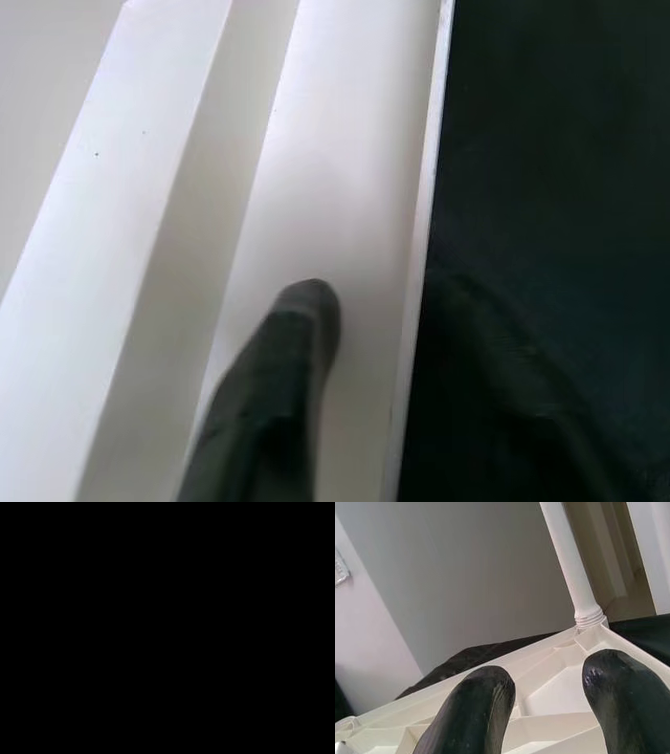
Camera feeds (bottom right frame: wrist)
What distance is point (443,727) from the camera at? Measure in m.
0.067 m
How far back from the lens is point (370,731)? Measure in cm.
45.6 cm
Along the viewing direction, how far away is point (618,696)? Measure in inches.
2.9 in
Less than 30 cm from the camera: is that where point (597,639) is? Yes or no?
No
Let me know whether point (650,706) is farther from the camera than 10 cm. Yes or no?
No
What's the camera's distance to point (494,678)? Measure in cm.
8.8 cm
